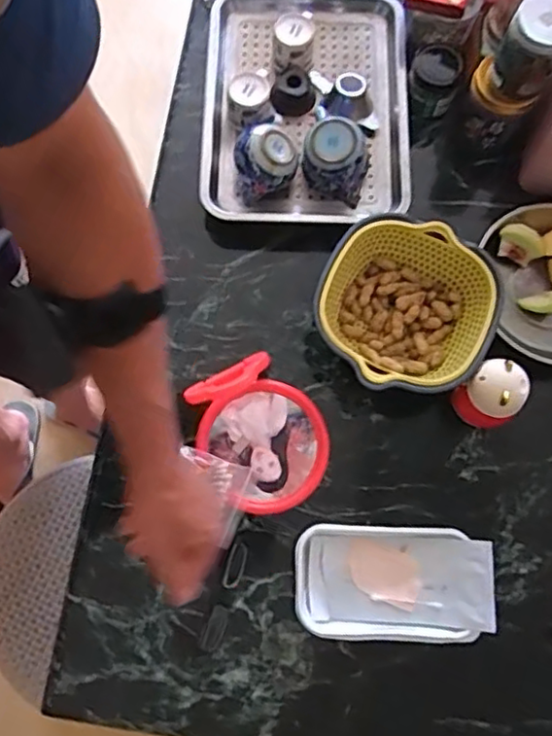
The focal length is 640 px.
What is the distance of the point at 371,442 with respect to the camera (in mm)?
772

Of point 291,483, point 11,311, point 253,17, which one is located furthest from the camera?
point 253,17

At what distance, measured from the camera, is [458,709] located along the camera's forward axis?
0.698 m

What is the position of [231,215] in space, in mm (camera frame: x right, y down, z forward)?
(-57, -192, 794)

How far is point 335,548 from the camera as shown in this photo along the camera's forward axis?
2.348 ft

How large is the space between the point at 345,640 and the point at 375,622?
3.7 centimetres

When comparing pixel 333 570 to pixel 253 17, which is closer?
pixel 333 570

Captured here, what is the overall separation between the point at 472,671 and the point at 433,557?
5.19 inches

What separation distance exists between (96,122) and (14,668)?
0.805 meters

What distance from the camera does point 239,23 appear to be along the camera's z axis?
881 millimetres

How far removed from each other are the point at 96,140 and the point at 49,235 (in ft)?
0.219

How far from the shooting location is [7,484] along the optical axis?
45.87 inches

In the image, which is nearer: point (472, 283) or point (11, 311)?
point (11, 311)

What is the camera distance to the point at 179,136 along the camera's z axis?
2.894ft

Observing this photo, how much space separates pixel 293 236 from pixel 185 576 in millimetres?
461

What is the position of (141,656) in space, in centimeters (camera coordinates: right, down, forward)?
(-14.8, 31.3, 70.4)

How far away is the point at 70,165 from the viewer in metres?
0.338

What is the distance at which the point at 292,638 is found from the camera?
2.329 ft

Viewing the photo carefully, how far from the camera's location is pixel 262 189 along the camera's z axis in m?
0.789

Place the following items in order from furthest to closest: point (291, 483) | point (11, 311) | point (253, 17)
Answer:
point (253, 17) → point (291, 483) → point (11, 311)

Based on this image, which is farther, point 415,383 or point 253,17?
point 253,17

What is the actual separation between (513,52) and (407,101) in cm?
15.0

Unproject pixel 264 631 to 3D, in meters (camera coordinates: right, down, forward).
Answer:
(-0.014, 0.288, 0.712)
